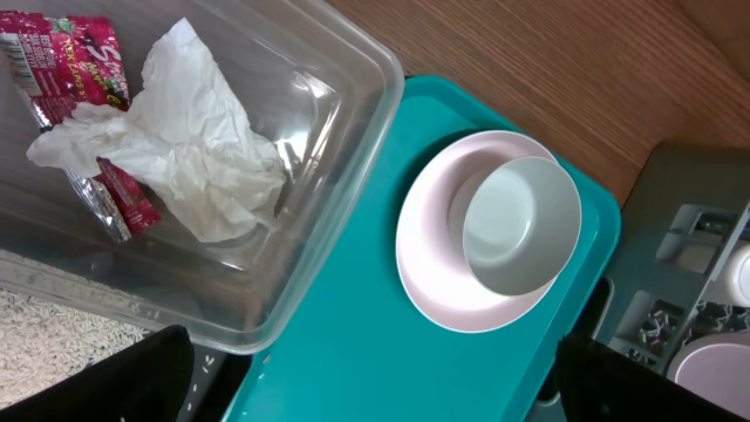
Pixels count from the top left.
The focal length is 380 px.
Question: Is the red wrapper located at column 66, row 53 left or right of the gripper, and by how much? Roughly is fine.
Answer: Left 182 mm

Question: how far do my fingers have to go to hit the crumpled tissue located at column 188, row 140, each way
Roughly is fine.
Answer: Left 120 mm; up 7 mm; forward 167 mm

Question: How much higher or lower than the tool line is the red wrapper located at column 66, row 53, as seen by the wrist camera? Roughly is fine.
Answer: Up 59 mm

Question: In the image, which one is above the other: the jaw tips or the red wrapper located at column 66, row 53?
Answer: The red wrapper located at column 66, row 53

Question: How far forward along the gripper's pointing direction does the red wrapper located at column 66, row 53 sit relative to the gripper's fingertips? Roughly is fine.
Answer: 168 mm

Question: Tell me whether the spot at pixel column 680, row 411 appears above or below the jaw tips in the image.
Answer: Below

